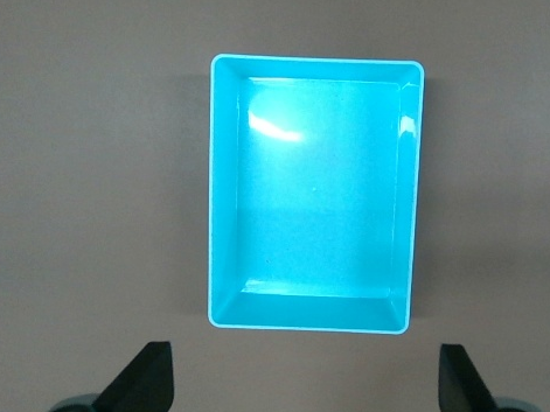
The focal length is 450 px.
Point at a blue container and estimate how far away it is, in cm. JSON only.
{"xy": [315, 138], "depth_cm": 61.7}
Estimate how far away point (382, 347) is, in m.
0.65
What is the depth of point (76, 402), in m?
0.65
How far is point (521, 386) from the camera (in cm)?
65.4
